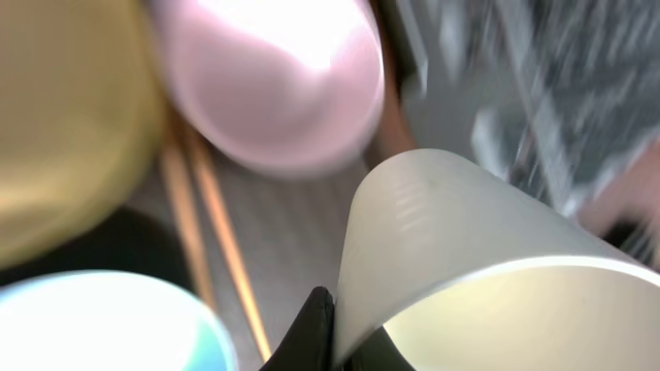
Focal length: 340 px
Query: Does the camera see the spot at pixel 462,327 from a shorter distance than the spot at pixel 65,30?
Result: Yes
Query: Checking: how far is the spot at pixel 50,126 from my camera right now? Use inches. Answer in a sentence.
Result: The estimated depth of the spot at pixel 50,126 from the camera is 6.3 inches.
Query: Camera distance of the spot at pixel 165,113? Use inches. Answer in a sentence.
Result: The spot at pixel 165,113 has a depth from the camera of 7.2 inches.
